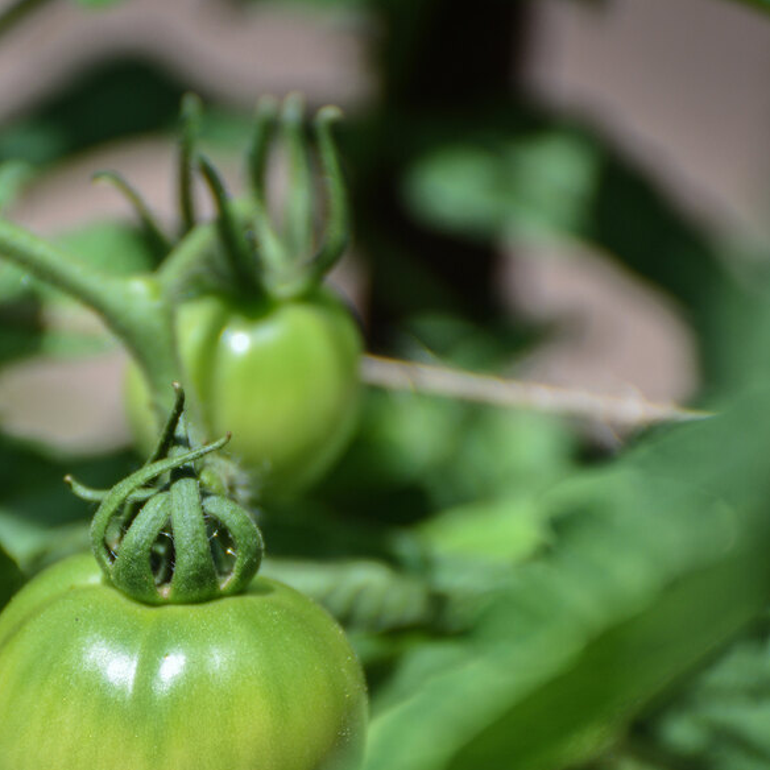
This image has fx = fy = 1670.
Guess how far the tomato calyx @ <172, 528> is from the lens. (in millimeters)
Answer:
roughly 207 mm
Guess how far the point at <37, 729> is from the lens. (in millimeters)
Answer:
roughly 202 mm
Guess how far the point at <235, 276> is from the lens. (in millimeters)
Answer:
roughly 269 mm
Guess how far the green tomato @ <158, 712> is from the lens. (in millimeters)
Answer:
roughly 198 mm
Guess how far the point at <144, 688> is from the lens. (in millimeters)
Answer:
roughly 199 mm
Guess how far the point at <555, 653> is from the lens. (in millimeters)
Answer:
roughly 136 mm
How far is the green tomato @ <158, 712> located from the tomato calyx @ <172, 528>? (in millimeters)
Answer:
roughly 24 mm
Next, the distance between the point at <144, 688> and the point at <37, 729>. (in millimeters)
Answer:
roughly 14 mm
